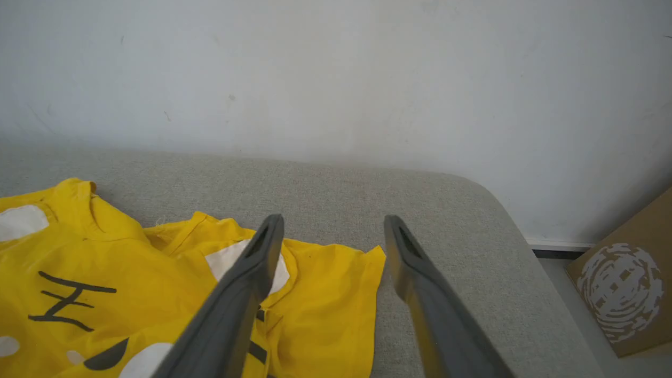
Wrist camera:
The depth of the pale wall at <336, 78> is 416 mm.
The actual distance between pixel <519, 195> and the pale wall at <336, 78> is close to 488 mm.
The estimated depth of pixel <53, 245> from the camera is 230 mm.
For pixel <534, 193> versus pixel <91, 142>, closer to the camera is pixel <91, 142>.
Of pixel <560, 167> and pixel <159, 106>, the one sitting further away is pixel <560, 167>.
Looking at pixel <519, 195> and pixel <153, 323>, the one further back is pixel <519, 195>.
